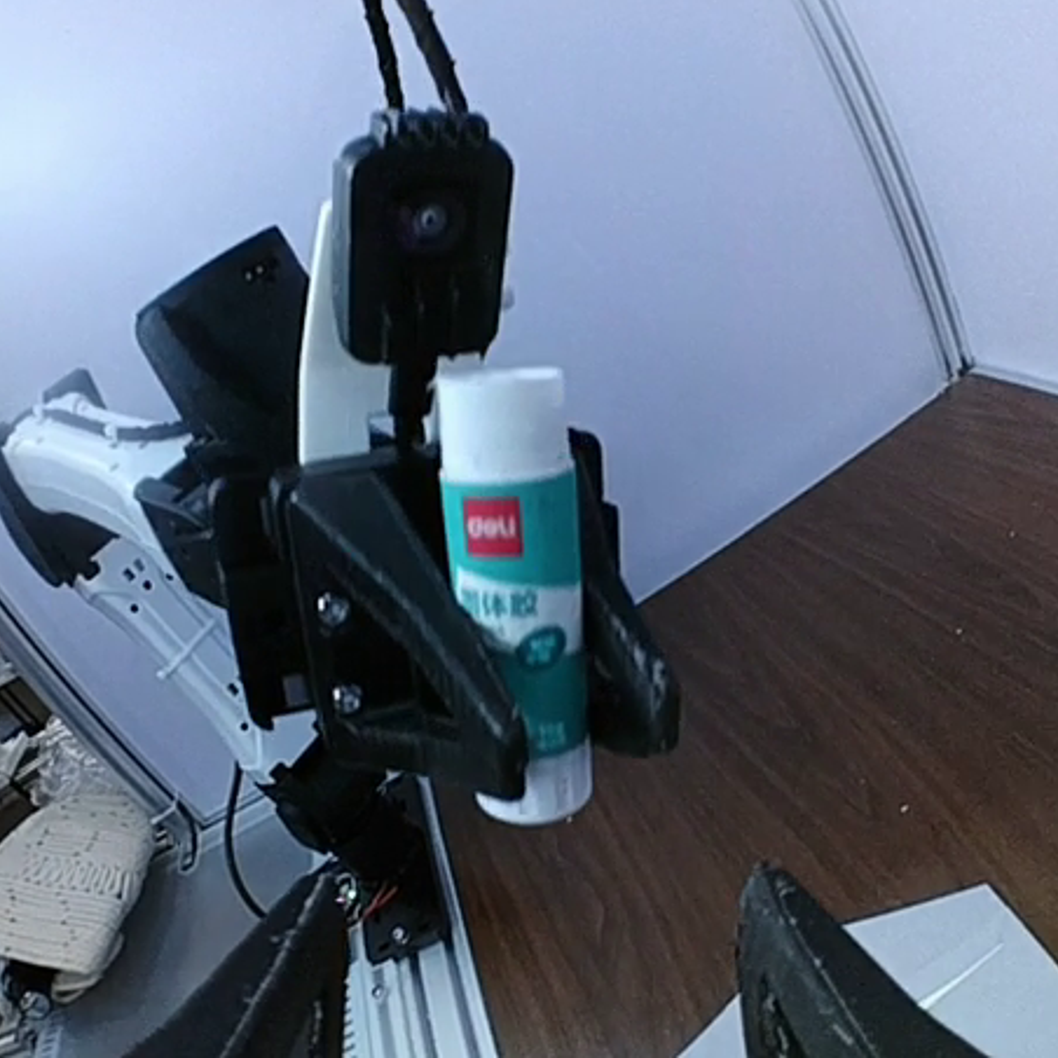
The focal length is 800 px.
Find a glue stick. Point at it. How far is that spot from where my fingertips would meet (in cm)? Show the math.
Where the fingertips would meet: at (543, 916), depth ≈ 9.2 cm
Glue stick: at (506, 450), depth ≈ 12.5 cm
Forward = object depth − fingertip depth = 12.5 − 9.2 = 3.3 cm
Right of the fingertips ≈ -0.5 cm
Down from the fingertips ≈ -6.1 cm
Distance = √(forward² + right² + down²) = √(3.3² + (-0.5)² + (-6.1)²) = 7.0 cm
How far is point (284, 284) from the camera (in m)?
0.234
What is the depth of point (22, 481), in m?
0.412
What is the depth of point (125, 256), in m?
0.598
